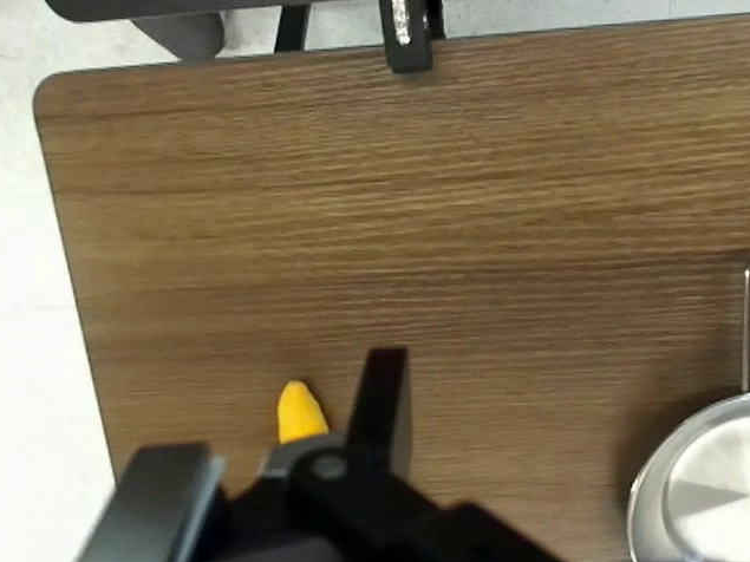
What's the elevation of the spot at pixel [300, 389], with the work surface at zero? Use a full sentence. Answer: Relative to the work surface, the height of the spot at pixel [300, 389] is 0.016 metres.
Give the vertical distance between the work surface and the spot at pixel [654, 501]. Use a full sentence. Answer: Relative to the work surface, the height of the spot at pixel [654, 501] is 0.020 metres.
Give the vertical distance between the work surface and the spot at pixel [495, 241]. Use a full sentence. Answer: Measured up from the work surface, the spot at pixel [495, 241] is at 0.000 metres.
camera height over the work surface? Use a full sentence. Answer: The camera is 0.395 metres above the work surface.
